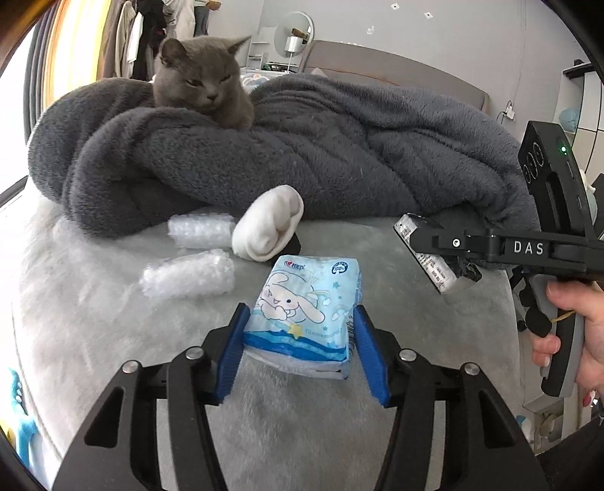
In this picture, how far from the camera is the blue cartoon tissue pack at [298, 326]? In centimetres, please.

11

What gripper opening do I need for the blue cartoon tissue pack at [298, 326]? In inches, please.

2

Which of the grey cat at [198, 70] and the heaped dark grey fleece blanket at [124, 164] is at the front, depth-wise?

heaped dark grey fleece blanket

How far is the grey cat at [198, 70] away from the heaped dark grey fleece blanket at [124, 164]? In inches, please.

5

